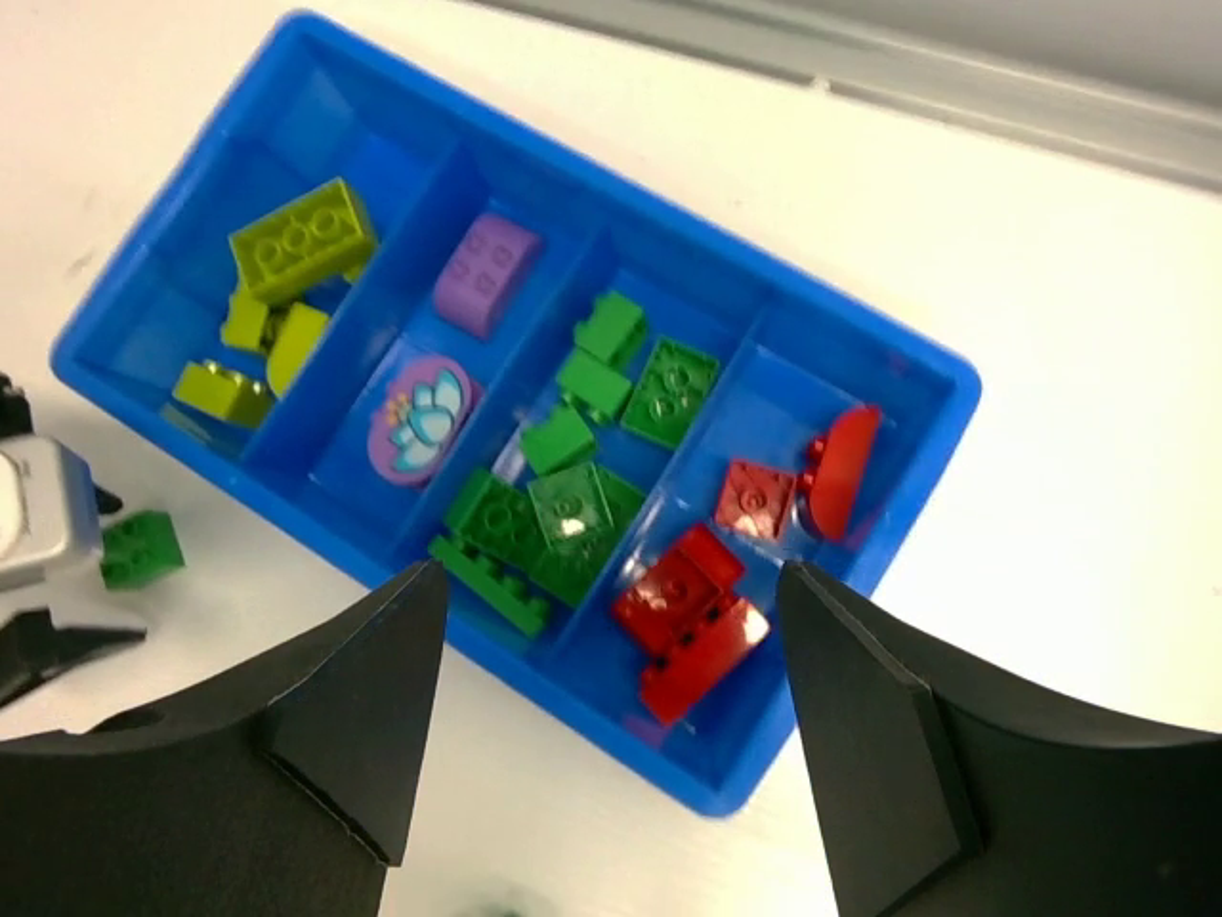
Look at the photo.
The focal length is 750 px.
> To get the green brick seen at x=676, y=381 over to the purple lego brick seen at x=489, y=262, would it have to go right or left in the image? Format: JSON
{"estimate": "left"}
> Which direction, right or left, gets the purple lego brick seen at x=489, y=262 over to the red lego brick seen at x=757, y=495? Format: JSON
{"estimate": "right"}
> To get the purple lego brick seen at x=489, y=262 onto the red lego brick seen at x=757, y=495, is the required image direction down or up? Format: JSON
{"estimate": "down"}
> Is the measured width of the green brick seen at x=676, y=381 below 6 cm? Format: JSON
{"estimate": true}
> Check this for me: is the red lego brick seen at x=757, y=495 wider than 7 cm? Format: JSON
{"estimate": false}
> Is the purple lego brick seen at x=489, y=262 thinner than 6 cm across? Format: JSON
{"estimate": true}
